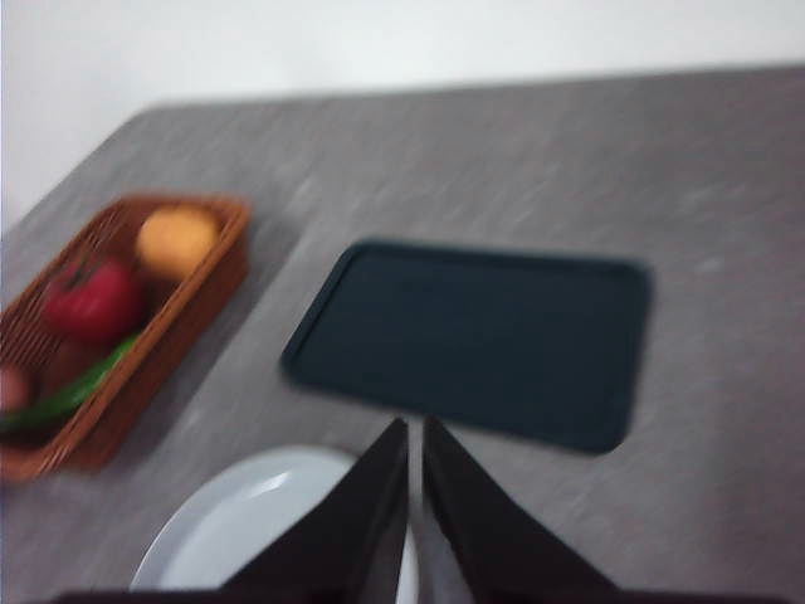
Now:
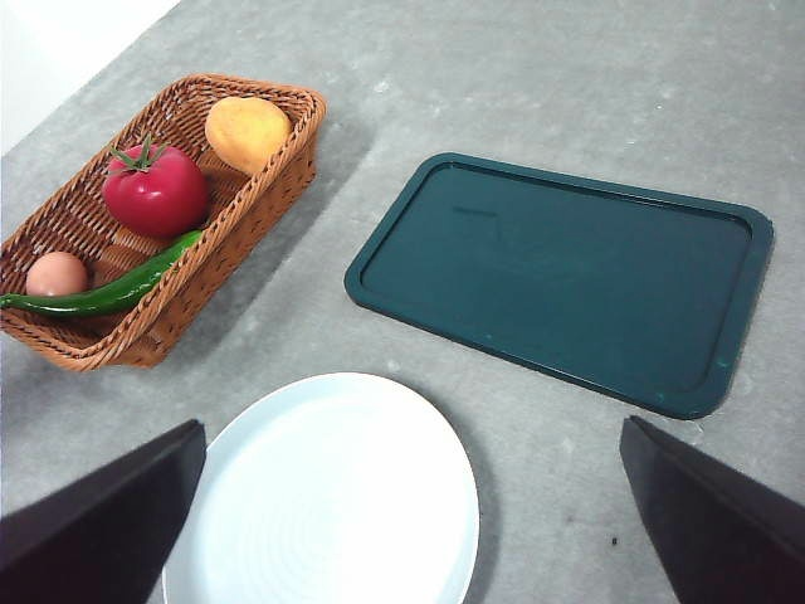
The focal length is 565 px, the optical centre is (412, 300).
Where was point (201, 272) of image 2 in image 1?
[139, 375]
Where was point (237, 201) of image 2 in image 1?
[170, 305]
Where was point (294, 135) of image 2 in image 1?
[219, 242]
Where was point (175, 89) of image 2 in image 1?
[109, 211]
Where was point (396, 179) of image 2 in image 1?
[323, 268]
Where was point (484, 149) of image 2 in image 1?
[400, 233]
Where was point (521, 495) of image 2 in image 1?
hidden
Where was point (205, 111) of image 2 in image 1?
[139, 227]
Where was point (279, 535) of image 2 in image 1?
out of view
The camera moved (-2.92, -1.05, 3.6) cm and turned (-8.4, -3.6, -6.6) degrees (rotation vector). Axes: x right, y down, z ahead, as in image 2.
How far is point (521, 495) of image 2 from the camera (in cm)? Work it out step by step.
In image 1: hidden, so can't triangulate
Estimated depth ~ 31.9 cm
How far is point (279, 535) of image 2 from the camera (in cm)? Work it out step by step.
In image 1: out of view, so can't triangulate
Estimated depth ~ 33.4 cm
